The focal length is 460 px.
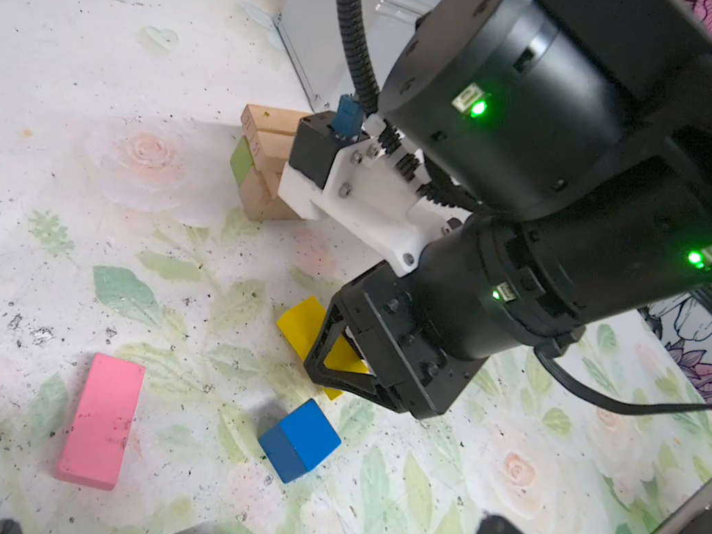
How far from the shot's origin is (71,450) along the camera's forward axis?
196 millimetres

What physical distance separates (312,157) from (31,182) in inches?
7.50

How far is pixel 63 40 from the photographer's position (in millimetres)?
356

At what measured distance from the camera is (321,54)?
0.50m

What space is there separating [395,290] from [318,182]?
69 millimetres

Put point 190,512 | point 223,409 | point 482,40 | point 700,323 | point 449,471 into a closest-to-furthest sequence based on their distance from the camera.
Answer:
point 482,40 < point 190,512 < point 223,409 < point 449,471 < point 700,323

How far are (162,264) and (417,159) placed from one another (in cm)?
17.7

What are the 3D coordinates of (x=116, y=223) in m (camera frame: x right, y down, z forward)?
(-0.165, -0.028, 0.292)

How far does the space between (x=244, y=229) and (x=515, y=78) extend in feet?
0.84

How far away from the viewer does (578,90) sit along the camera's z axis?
0.473ft

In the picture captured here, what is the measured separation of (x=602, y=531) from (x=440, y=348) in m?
0.28

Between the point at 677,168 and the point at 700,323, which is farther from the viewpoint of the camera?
the point at 700,323

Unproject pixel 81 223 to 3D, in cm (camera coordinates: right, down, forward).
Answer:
(-18.2, -2.8, 27.6)

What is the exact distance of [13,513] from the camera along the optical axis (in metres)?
0.18

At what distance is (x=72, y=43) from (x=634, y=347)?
2.130 feet

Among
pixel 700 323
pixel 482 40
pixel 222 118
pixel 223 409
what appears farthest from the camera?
pixel 700 323

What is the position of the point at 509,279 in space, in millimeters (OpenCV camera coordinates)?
(57, 5, 198)

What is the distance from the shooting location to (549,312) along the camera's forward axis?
0.20m

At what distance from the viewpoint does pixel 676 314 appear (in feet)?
2.31

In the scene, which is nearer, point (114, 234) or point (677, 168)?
point (677, 168)

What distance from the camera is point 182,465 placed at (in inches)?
9.33

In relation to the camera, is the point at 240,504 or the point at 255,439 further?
the point at 255,439

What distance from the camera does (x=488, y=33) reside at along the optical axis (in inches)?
5.25
